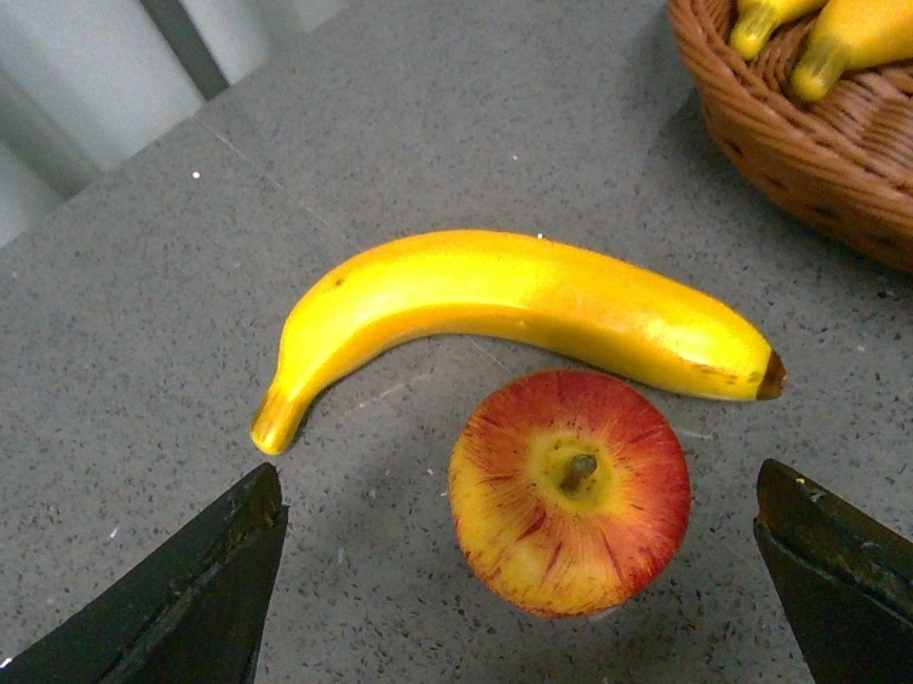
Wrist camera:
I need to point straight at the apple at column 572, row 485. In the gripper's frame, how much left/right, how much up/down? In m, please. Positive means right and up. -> (0.022, -0.036)
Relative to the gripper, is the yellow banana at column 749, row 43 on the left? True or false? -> False
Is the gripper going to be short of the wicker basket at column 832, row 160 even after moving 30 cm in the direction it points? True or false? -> False
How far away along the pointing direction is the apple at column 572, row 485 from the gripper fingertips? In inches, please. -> 1.4
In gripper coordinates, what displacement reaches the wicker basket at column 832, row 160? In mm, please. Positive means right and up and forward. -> (113, 31, 112)
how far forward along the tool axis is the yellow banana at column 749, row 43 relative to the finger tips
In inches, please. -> 7.9
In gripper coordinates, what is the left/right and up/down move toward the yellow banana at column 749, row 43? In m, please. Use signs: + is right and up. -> (0.118, 0.062)
